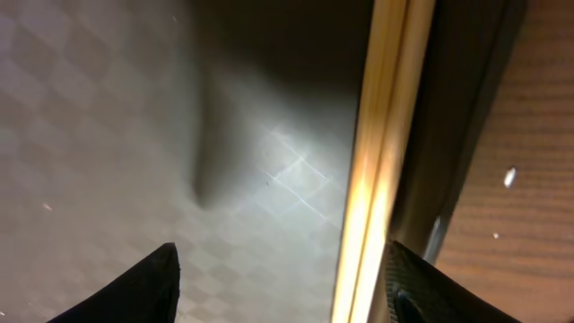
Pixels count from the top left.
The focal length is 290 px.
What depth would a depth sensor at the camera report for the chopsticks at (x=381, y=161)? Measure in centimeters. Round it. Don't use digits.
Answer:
Nine centimetres.
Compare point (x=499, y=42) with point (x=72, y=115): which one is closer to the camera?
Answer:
Point (x=499, y=42).
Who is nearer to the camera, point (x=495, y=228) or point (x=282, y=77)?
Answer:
Point (x=282, y=77).
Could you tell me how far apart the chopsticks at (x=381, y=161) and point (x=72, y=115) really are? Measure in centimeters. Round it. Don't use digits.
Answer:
Ten centimetres.
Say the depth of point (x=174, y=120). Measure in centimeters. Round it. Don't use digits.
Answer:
Nine centimetres.
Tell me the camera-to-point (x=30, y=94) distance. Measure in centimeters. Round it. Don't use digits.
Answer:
Nine centimetres.
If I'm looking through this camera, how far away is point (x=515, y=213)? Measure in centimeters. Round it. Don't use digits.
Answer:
Ten centimetres.
